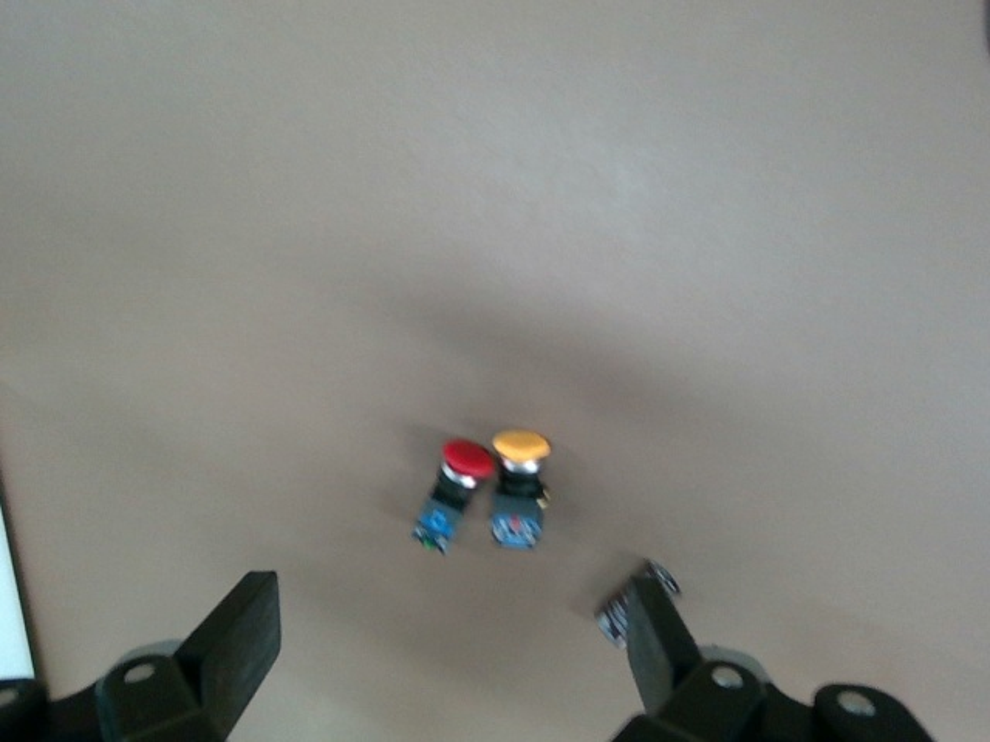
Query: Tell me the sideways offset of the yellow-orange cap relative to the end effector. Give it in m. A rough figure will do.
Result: Should be 0.03 metres to the right.
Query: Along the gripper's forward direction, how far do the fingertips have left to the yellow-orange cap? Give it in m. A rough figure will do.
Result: Approximately 0.25 metres.
